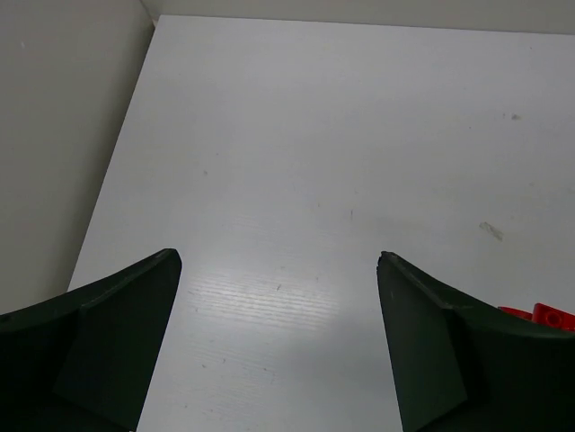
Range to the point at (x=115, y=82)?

Estimated at 55.5 cm.

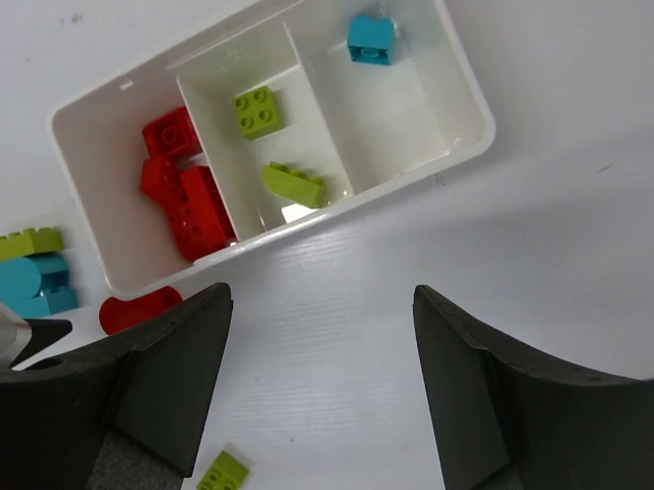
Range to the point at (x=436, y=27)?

Estimated at 23.5 cm.

